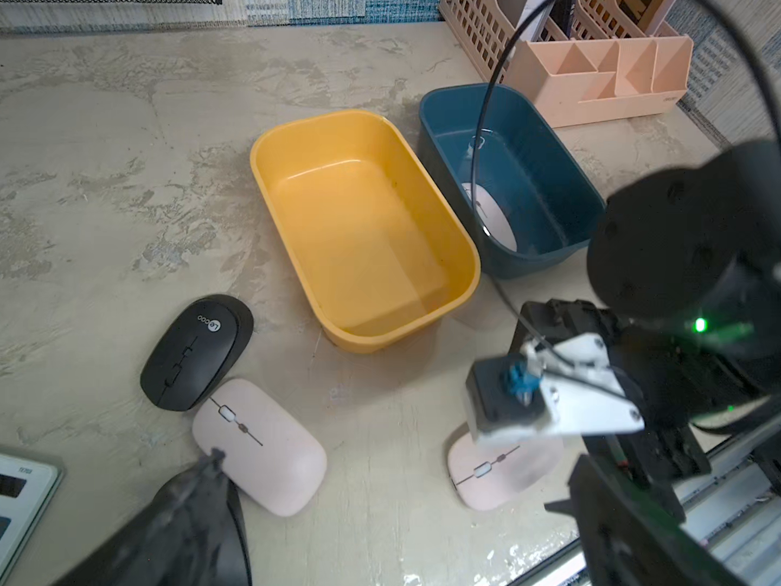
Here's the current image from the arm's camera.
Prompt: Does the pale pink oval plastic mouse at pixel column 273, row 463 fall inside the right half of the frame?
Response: No.

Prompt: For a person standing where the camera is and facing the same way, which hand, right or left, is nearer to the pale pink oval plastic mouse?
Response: Left.

